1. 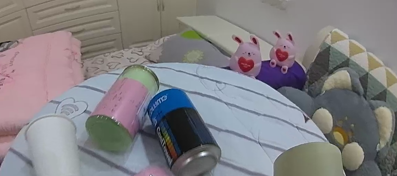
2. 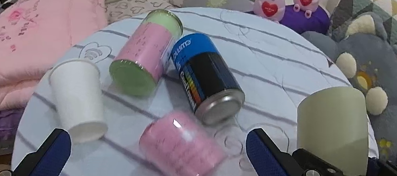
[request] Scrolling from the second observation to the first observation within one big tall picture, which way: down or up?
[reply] Up.
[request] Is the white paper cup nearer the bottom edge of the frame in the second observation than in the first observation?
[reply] No.
